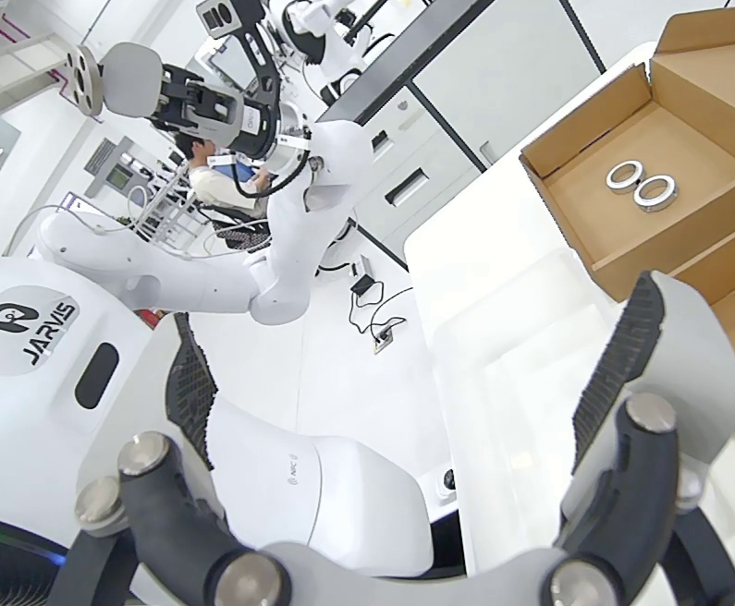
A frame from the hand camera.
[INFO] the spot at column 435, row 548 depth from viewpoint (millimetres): 663
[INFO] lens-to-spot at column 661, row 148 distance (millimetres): 556
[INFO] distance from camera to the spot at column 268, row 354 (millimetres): 3478
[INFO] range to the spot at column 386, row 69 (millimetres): 990
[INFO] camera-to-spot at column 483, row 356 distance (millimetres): 584
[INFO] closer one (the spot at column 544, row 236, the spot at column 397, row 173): spot at column 544, row 236
